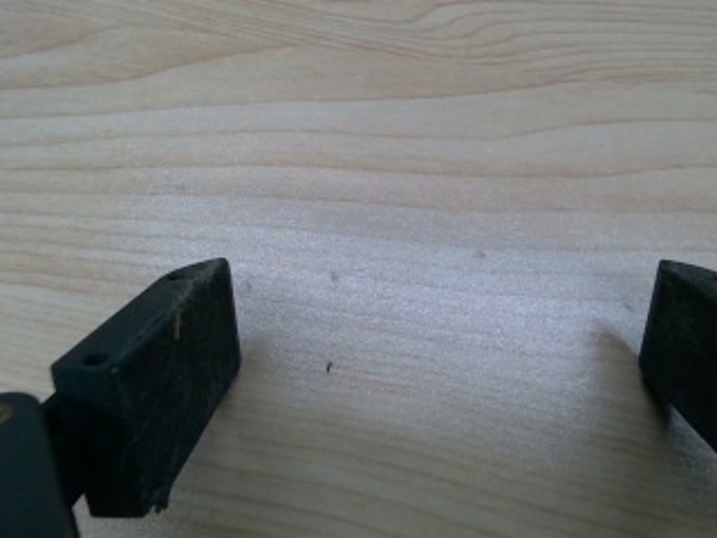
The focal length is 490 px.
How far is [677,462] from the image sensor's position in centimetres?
8.6

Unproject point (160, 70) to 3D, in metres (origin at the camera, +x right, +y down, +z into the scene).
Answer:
(-0.055, -0.056, 0.141)

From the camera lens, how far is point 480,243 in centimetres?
11.0

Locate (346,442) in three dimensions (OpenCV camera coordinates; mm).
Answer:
(-2, 33, 93)

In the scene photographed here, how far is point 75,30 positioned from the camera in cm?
15.1

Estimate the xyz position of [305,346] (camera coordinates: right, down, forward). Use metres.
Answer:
(-0.011, 0.016, 0.102)

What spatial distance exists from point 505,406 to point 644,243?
2.03 inches

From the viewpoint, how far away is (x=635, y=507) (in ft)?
0.274

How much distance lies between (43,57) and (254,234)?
3.55 inches

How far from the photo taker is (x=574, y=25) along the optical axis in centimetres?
14.1

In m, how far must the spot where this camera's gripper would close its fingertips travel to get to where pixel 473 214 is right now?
0.021

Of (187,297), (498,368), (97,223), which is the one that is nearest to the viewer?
(187,297)

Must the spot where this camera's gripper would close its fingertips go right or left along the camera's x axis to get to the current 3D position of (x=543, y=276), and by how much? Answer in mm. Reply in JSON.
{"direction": "right", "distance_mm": 23}

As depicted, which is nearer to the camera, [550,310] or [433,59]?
[550,310]

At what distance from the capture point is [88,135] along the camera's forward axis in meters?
0.132

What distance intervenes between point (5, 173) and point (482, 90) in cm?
12.4

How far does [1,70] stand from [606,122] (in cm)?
16.8

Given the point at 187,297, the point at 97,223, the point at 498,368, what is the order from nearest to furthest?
the point at 187,297
the point at 498,368
the point at 97,223

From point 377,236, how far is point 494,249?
2.7cm

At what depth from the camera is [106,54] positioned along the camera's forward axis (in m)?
0.146

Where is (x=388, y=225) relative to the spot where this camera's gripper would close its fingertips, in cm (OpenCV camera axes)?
(-1.1, -1.7, 0.3)

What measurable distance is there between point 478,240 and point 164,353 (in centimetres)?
7.0

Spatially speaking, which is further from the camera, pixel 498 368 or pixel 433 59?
pixel 433 59

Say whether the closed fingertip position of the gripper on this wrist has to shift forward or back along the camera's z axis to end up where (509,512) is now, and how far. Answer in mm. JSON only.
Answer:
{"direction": "back", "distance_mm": 26}

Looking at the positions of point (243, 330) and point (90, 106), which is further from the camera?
point (90, 106)

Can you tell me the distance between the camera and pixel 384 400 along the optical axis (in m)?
0.096

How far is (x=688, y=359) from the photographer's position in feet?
0.241
